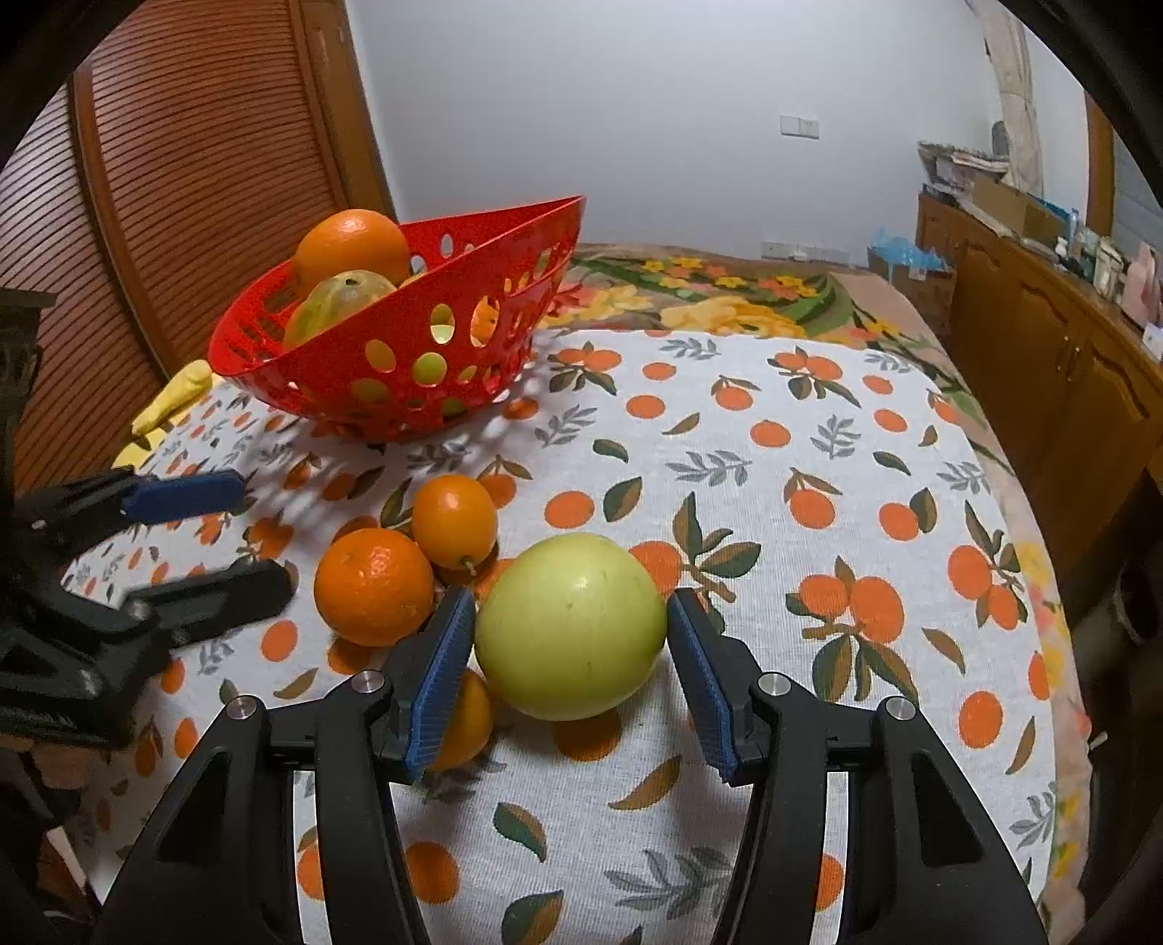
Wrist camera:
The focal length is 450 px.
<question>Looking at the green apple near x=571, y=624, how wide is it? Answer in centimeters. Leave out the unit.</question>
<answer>5.0</answer>
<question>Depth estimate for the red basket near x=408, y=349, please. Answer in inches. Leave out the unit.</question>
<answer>6.4</answer>
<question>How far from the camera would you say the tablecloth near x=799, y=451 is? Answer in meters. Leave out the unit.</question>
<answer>0.192</answer>
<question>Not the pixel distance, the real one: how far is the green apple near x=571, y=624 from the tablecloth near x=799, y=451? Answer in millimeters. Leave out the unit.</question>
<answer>150</answer>
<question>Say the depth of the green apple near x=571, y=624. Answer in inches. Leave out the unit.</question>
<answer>4.0</answer>
